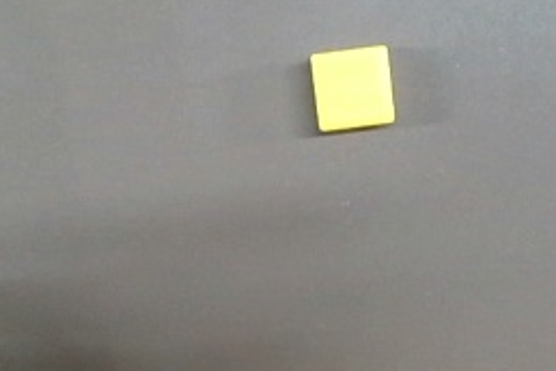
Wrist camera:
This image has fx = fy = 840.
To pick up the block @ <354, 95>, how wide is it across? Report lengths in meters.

roughly 0.050m

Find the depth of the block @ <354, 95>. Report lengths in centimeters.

roughly 56.0cm

